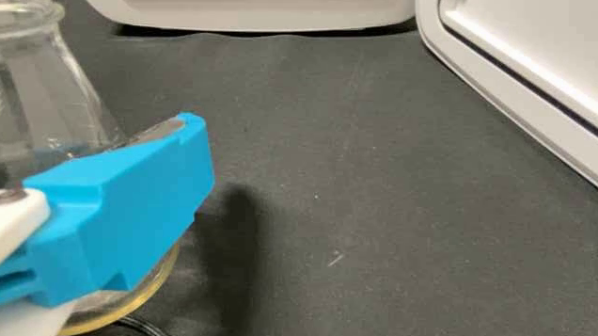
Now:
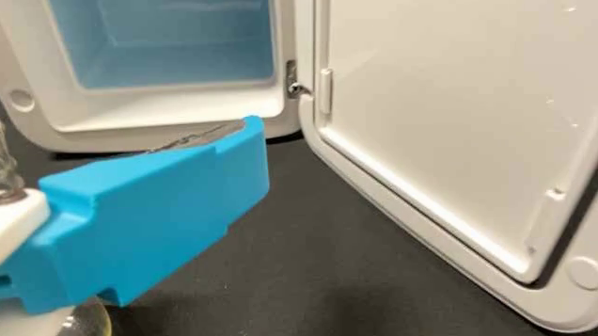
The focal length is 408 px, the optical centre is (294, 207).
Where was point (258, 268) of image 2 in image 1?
[354, 180]
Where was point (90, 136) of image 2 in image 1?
[160, 5]
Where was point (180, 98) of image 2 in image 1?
out of view
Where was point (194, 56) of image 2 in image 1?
out of view
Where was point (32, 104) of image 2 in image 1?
out of view
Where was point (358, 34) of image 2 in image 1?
out of view
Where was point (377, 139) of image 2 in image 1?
[537, 25]
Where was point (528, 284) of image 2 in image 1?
out of view
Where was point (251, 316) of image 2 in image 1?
[347, 235]
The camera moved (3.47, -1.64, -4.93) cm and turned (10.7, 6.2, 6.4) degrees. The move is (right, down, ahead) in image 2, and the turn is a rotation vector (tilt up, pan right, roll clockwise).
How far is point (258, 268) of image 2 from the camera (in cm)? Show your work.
Match in image 1: (354, 180)
Lens distortion: small
Without the rotation = (354, 180) rotated by (-10.7, -6.2, -6.4) degrees = (310, 252)
Parallax in x = 310 - 258 = 52 px
Pixels from centre = 310 - 294 = 16 px
Depth = (focal length × move right - pixels from centre × move ahead) / parallax = (408 × 3.47 - 16 × (-4.93)) / 52 = (1415.76 - (-78.88)) / 52 = 1494.64 / 52 = 28.7 cm
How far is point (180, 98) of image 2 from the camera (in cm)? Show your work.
Match in image 1: out of view, so can't triangulate
Estimated depth ≈ 42.7 cm
